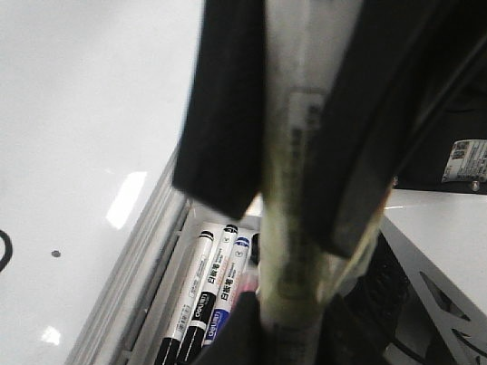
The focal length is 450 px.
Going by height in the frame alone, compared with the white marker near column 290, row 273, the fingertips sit lower.
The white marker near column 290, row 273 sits 0.034 m from the gripper's fingertips.
